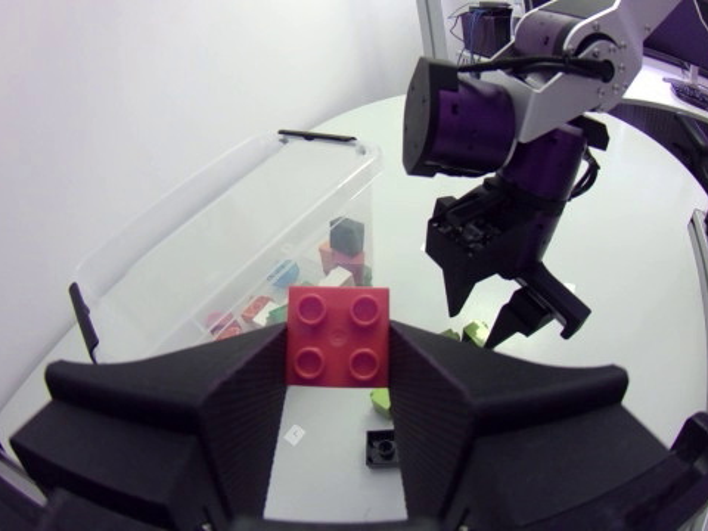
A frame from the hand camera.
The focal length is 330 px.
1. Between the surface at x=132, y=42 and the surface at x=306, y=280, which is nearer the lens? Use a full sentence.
Between the surface at x=306, y=280 and the surface at x=132, y=42, the lens is nearest to the surface at x=306, y=280.
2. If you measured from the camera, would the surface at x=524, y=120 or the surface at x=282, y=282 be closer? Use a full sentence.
Comparing the surface at x=524, y=120 and the surface at x=282, y=282, the smaller distance from the camera belongs to the surface at x=524, y=120.
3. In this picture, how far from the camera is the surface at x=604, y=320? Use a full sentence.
In this image, the depth of the surface at x=604, y=320 is roughly 29.9 cm.
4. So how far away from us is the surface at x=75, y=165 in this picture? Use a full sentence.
Seen from the camera, the surface at x=75, y=165 lies at a depth of 39.4 cm.
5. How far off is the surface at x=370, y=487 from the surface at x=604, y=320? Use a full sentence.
distance from the surface at x=604, y=320 to the surface at x=370, y=487 is roughly 30.0 cm
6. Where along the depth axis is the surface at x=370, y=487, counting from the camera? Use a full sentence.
The camera sees the surface at x=370, y=487 at a depth of 24.3 cm.
